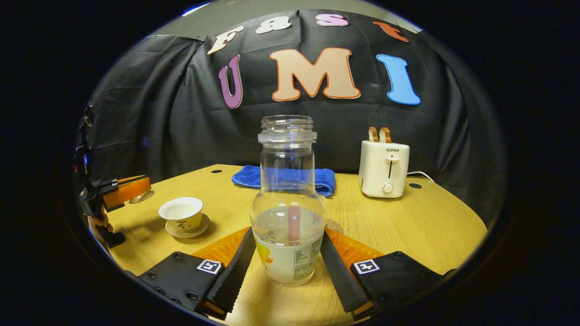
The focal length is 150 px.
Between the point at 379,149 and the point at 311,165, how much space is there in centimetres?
30.3

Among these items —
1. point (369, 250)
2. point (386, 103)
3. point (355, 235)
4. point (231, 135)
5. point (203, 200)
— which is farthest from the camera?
point (231, 135)

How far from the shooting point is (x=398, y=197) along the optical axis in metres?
0.33

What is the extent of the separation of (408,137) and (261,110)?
66.5cm

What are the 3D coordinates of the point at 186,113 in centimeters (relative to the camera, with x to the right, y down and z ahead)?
(-64.9, -37.6, 66.1)

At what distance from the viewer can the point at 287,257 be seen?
0.09 meters

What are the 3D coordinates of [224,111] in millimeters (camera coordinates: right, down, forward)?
(-356, -341, 662)

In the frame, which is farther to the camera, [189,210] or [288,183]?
[189,210]

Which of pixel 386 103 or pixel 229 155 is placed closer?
pixel 386 103

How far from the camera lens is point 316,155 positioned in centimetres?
60.1

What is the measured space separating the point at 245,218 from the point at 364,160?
1.169 feet

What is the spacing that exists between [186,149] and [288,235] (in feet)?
3.07

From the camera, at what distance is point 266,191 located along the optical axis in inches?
3.99

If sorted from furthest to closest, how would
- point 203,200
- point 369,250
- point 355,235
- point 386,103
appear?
point 386,103
point 203,200
point 355,235
point 369,250

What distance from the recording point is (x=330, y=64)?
451 millimetres

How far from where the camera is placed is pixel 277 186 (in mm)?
96

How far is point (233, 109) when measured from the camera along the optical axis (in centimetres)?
64.2

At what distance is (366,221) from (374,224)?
21 mm

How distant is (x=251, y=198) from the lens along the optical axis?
0.38 m

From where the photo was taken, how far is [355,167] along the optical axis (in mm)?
570

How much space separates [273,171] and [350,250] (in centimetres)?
9.6

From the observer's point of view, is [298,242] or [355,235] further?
[355,235]

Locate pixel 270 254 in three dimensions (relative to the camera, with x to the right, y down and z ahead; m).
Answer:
(-0.016, 0.079, 0.095)
